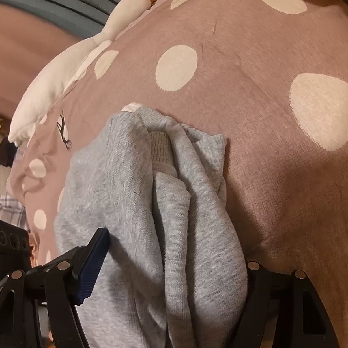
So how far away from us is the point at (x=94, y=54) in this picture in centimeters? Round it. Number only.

41

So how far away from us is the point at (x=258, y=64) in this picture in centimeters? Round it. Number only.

13

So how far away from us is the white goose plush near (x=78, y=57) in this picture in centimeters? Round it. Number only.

43

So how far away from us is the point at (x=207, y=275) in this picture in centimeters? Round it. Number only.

7

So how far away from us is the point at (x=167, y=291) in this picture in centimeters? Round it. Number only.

7

